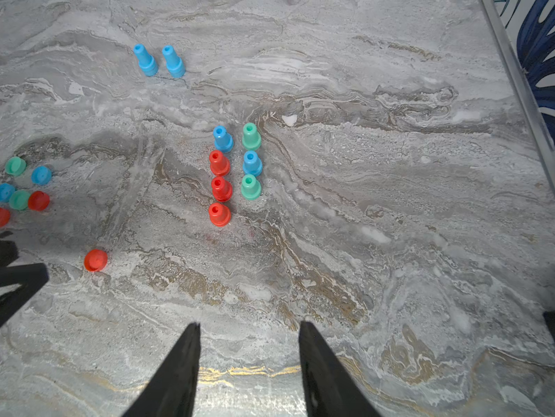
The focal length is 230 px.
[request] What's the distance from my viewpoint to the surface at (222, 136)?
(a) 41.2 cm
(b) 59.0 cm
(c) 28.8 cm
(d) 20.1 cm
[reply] (c) 28.8 cm
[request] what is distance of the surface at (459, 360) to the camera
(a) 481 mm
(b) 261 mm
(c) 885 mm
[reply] (b) 261 mm
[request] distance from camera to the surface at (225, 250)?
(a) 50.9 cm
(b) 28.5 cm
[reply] (b) 28.5 cm
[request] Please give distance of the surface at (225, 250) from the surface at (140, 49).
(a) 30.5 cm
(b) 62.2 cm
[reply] (a) 30.5 cm
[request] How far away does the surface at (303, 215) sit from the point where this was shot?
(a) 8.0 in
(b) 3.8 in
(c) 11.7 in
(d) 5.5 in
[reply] (c) 11.7 in
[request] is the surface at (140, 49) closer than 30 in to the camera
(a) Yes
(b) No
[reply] (a) Yes
